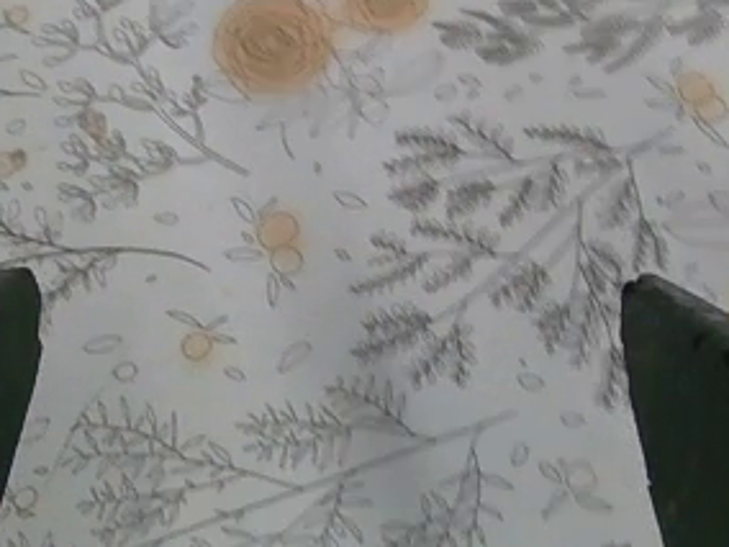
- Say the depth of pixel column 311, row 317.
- It's about 30 centimeters away.
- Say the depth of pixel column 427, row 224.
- It's about 31 centimeters away.
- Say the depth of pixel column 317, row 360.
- It's about 30 centimeters away.
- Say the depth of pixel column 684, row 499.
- It's about 13 centimeters away.
